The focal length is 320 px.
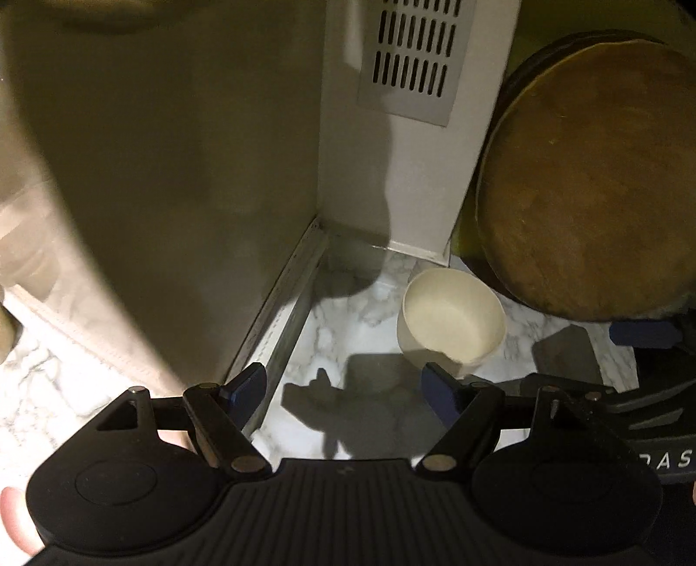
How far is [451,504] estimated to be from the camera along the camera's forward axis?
45mm

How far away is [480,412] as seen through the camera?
0.08 m

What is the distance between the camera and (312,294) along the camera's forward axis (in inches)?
14.35

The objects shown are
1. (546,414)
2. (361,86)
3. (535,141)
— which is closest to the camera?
(546,414)

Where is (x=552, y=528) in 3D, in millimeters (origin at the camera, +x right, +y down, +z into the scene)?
(34, 39, 34)

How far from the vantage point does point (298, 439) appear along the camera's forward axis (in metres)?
0.27

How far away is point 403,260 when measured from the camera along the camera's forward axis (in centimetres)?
34.2

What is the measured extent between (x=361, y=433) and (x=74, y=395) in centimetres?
32.1

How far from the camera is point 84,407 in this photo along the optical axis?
250 mm

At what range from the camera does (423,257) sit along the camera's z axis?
33.0 cm

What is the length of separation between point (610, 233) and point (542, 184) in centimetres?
9.1

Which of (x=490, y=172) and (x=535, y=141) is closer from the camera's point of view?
(x=535, y=141)

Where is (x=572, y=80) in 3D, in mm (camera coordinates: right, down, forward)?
(161, -147, 151)

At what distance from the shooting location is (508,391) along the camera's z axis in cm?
31.1

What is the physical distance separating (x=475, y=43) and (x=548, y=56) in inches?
2.13

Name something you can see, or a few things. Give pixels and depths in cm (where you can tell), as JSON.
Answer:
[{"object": "olive panel", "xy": [196, 174]}, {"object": "small white bowl", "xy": [453, 320]}, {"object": "large round wooden board", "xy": [592, 174], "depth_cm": 19.7}, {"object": "grey vent", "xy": [409, 57], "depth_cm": 19.2}, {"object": "marble counter", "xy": [348, 322], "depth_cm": 35.3}]

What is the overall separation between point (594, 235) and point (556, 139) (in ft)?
0.35

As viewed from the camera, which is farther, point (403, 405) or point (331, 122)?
point (403, 405)
